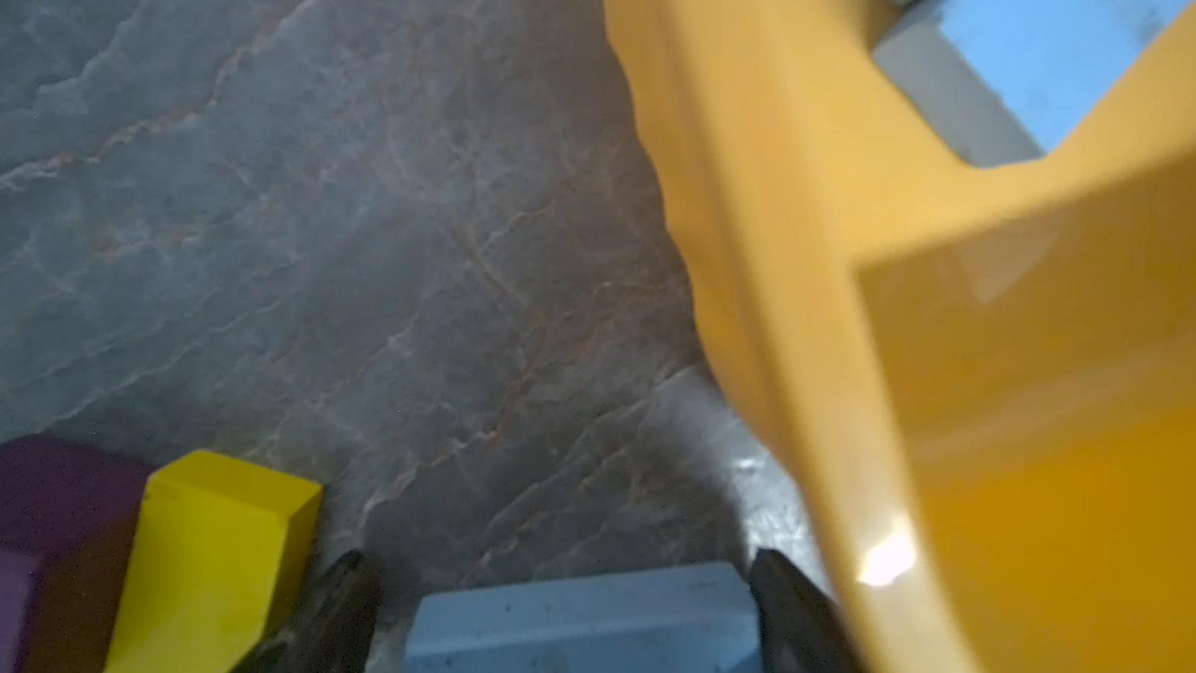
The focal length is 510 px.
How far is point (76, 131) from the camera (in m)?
0.092
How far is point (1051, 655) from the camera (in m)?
0.064
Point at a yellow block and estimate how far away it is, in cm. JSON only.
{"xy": [229, 517], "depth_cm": 8.4}
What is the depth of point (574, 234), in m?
0.096
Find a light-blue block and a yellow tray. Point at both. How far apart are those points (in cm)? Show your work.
Light-blue block: at (637, 646), depth ≈ 8.3 cm
Yellow tray: at (1000, 350), depth ≈ 9.7 cm
Gap across the image ≈ 8.4 cm
Depth gap = 9.7 − 8.3 = 1.4 cm
Straight-line distance = √(gap across the image² + depth gap²) = √(8.4² + 1.4²) = 8.5 cm
